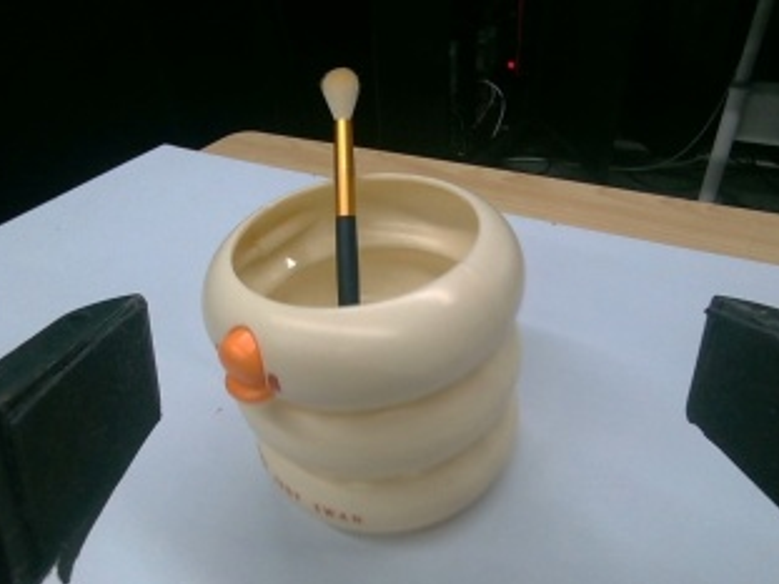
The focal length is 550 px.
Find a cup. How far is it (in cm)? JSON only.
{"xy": [371, 382], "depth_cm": 13.8}
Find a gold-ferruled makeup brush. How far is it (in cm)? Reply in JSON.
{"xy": [339, 83], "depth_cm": 19.7}
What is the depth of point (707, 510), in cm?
18.6
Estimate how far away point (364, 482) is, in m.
0.17
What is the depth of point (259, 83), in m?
1.40
